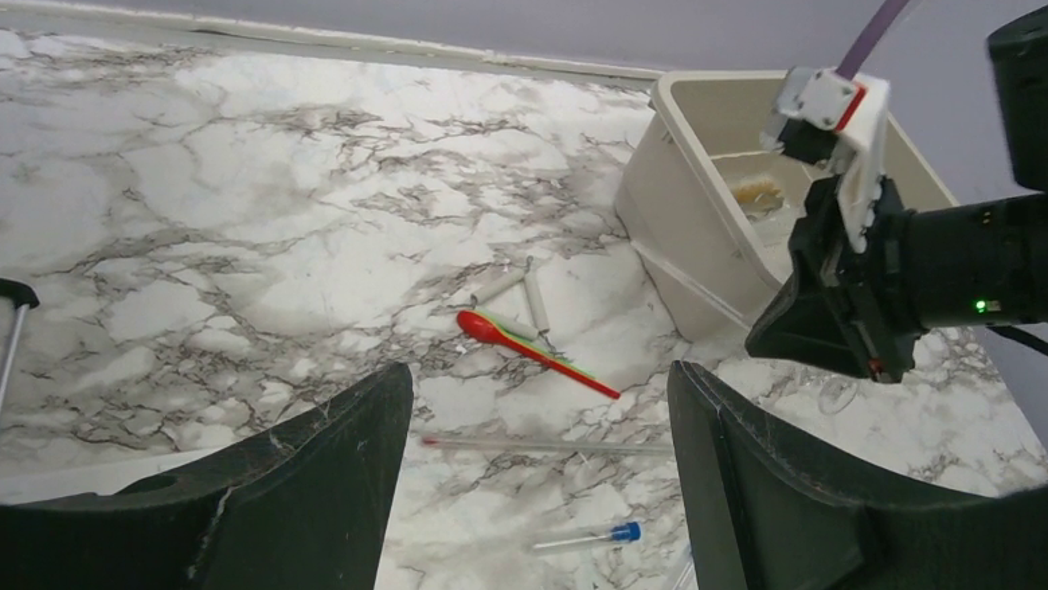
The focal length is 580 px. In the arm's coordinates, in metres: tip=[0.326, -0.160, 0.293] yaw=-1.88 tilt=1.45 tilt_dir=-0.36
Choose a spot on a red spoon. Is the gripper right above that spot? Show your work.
Red spoon: pixel (532, 352)
Where the gripper would land: (393, 551)
Error right in the image ~ 0.085 m
Error up in the image ~ 0.152 m
Image right, in the arm's axes = (cos(yaw), sin(yaw)) = (cos(-1.88), sin(-1.88)) = (-0.304, -0.953)
Image up, in the arm's axes = (-sin(yaw), cos(yaw)) = (0.953, -0.304)
Move = error right * image right + error up * image up = 0.085 * (-0.304, -0.953) + 0.152 * (0.953, -0.304) = (0.119, -0.127) m
Goal = tip + move = (0.326, -0.160) + (0.119, -0.127) = (0.445, -0.287) m
Length of the move = sqrt(0.119**2 + (-0.127)**2) = 0.174 m
Lined up (within 0.02 m)? 0.174 >= 0.02, so no
